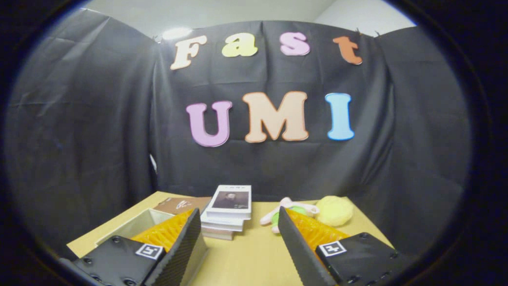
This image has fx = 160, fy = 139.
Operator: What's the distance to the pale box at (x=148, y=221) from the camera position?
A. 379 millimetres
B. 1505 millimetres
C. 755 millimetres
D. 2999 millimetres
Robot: A
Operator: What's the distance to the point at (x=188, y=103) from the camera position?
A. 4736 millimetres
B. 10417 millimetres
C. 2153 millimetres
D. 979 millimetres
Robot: D
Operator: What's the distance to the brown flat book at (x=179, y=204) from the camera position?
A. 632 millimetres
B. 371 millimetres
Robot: A
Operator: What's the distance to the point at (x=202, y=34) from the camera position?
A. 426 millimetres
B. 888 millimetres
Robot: B
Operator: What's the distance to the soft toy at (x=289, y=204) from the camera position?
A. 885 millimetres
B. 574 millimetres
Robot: B
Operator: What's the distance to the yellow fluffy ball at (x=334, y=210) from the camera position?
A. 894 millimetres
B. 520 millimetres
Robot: B
